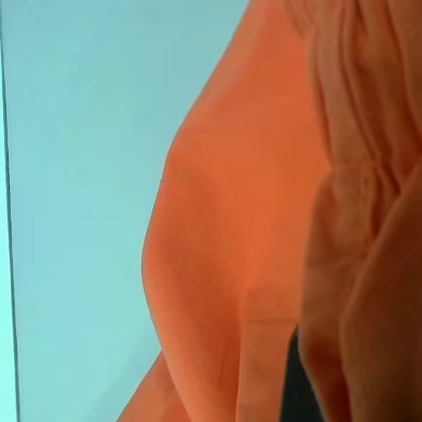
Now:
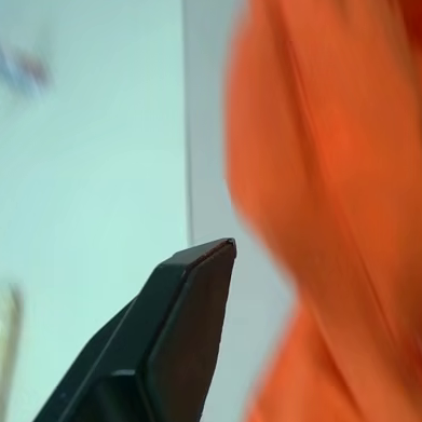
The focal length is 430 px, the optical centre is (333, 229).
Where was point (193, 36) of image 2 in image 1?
out of view
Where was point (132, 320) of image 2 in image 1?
on the gripper
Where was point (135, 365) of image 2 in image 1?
on the gripper
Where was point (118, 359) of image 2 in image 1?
on the gripper
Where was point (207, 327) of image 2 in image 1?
on the gripper
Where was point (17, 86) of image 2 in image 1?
out of view
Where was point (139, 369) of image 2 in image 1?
on the gripper
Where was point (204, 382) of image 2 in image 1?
on the gripper
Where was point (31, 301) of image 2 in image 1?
out of view
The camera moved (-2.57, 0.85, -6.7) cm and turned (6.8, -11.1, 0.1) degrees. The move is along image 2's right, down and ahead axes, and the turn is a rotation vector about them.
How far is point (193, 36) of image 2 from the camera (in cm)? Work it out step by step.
Same point in image 1: out of view, so can't triangulate
Depth by eye ≈ 44.2 cm
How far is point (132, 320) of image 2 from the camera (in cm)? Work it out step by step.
Same point in image 1: it moves with the camera, so can't triangulate
Depth by eye ≈ 6.8 cm
